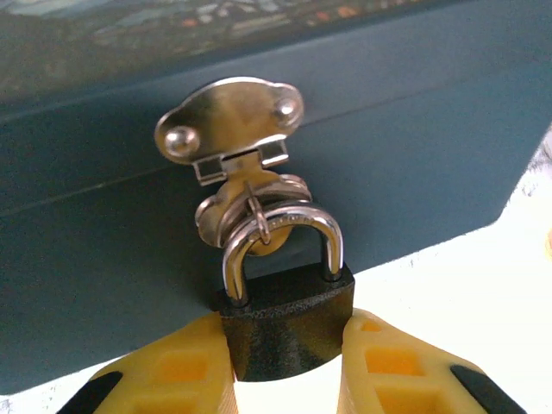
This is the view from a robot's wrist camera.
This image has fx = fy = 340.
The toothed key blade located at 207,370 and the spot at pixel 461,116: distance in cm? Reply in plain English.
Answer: This image doesn't seem to have a toothed key blade in it.
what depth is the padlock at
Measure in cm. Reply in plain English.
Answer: Roughly 7.1 cm from the viewpoint.
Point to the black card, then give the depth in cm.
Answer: The camera can't see the black card from here.
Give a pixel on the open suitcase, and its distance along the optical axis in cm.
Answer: I'd need a view that shows the open suitcase, and this one doesn't.
